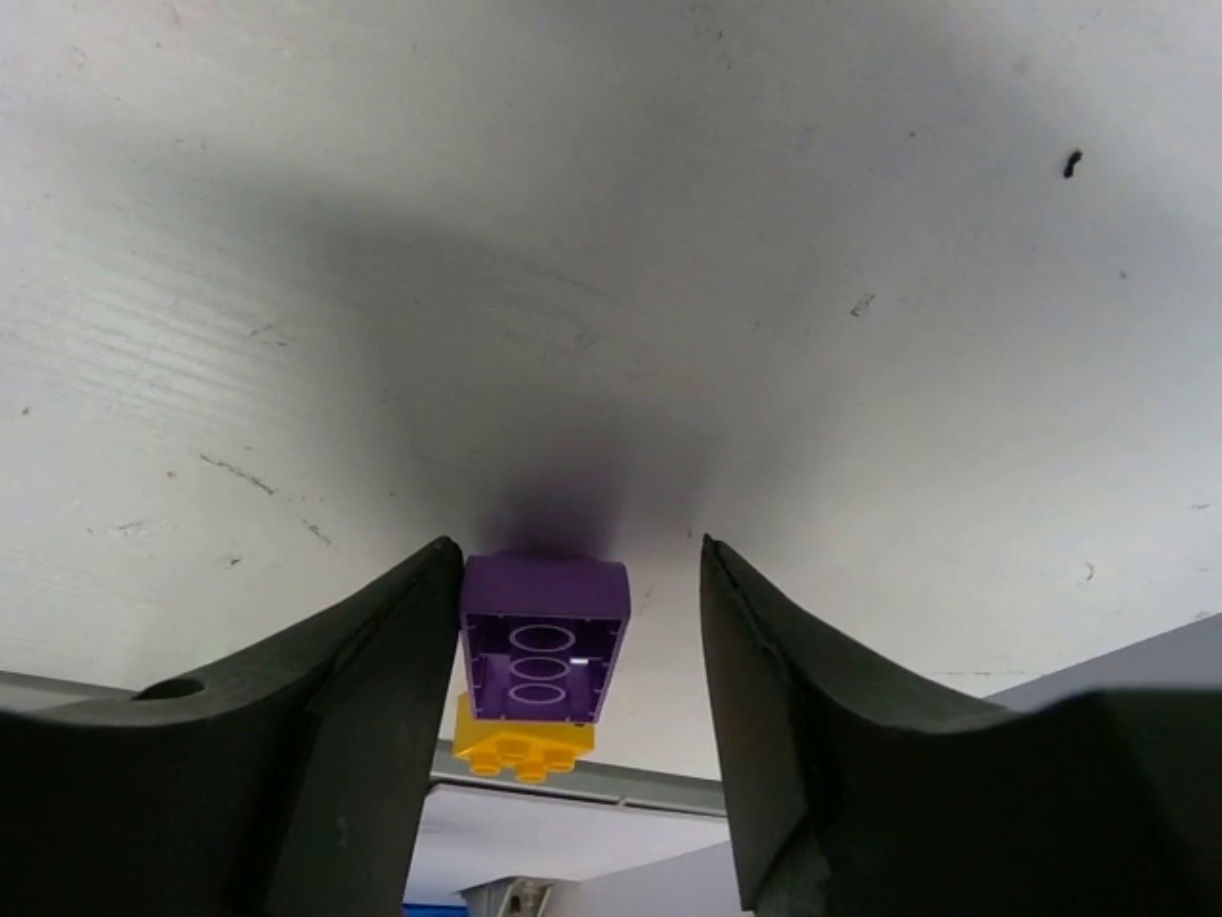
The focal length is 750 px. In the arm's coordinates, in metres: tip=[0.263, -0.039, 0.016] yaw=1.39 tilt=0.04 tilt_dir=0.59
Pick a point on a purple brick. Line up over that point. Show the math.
Purple brick: pixel (543, 650)
Going straight down, the gripper lands at: (580, 552)
Offset right in the picture ≈ -0.008 m
Offset up in the picture ≈ -0.017 m
Picture right, in the arm's axes = (cos(yaw), sin(yaw)) = (cos(1.39), sin(1.39)) = (0.180, 0.984)
Picture up, in the arm's axes = (-sin(yaw), cos(yaw)) = (-0.984, 0.180)
Move = offset right × picture right + offset up × picture up = -0.008 × (0.180, 0.984) + (-0.017) × (-0.984, 0.180) = (0.015, -0.011) m
Goal = tip + move = (0.263, -0.039) + (0.015, -0.011) = (0.278, -0.050) m
Distance to move = √(0.015² + (-0.011)²) = 0.019 m
Lined up already (within 0.02 m)? 0.019 < 0.02, so yes
